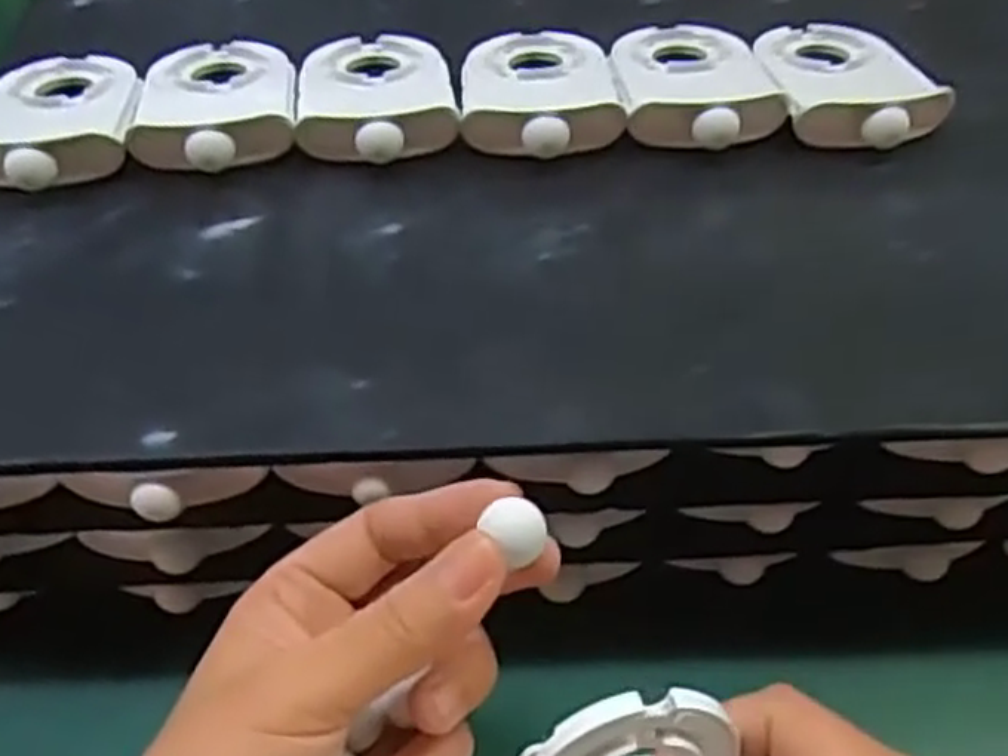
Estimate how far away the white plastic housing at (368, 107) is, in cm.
39.7
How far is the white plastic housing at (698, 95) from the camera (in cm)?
40.0
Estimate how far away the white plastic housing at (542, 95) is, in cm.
39.6
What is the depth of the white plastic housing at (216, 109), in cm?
39.2
